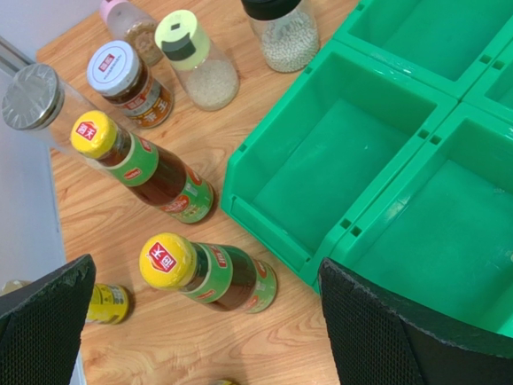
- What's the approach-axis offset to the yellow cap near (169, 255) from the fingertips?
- 4.1cm.
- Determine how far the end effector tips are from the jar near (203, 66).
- 30.5cm.
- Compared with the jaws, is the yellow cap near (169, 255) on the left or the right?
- Left.
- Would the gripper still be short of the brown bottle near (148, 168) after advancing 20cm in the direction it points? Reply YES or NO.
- NO.
